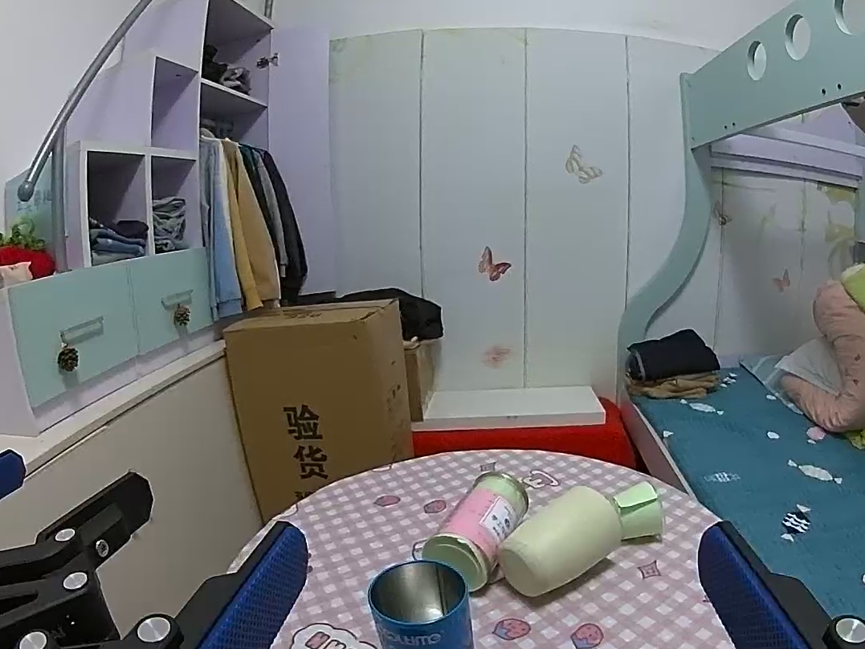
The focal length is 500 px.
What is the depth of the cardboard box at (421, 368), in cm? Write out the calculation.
Actual size ≈ 27.4 cm
Endpoints: (421, 341), (421, 420)
Size in the image = 420 − 341 = 79 px
Distance = focal length × actual size / size in the image = 500 × 27.4 / 79 = 173.4 cm
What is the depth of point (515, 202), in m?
1.757
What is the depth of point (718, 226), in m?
1.761
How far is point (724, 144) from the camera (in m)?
1.618
